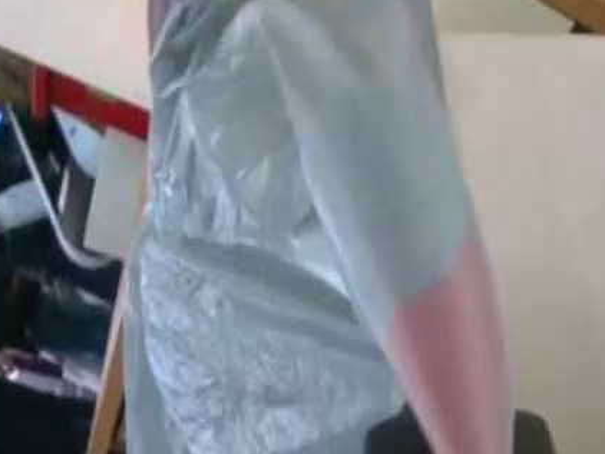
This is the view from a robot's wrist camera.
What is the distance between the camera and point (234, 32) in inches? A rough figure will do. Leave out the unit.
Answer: 6
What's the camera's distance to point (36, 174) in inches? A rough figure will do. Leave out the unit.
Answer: 82
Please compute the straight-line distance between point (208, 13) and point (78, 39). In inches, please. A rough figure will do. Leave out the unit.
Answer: 26
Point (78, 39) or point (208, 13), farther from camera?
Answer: point (78, 39)
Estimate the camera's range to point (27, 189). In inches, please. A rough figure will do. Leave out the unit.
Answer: 86
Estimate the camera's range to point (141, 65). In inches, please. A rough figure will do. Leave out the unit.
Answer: 31
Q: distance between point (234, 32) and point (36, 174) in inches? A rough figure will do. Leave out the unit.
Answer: 80
